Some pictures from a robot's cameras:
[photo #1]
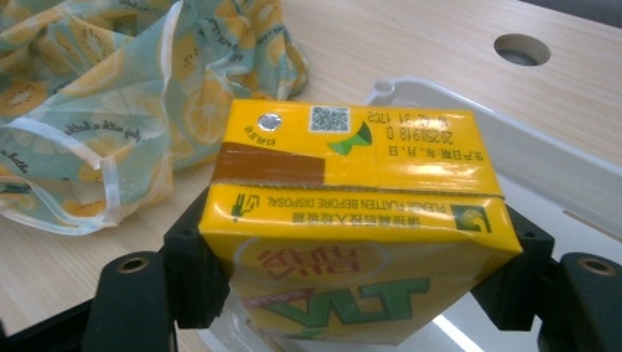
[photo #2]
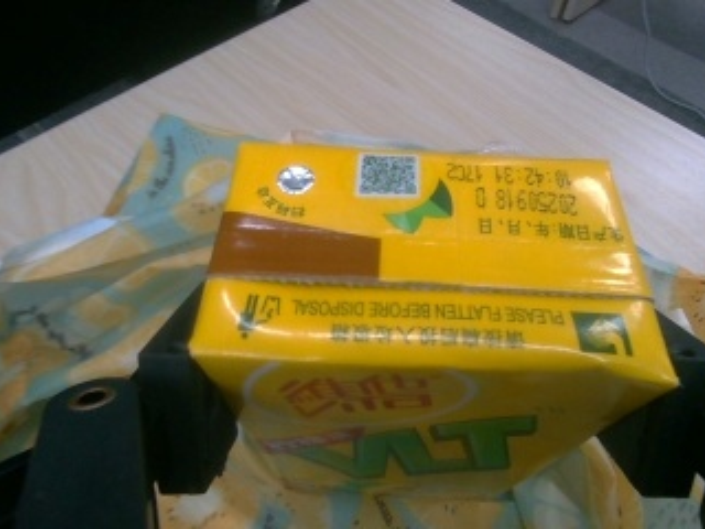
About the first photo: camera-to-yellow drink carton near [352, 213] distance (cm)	6.7
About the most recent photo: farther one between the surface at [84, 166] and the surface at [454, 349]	surface at [84, 166]
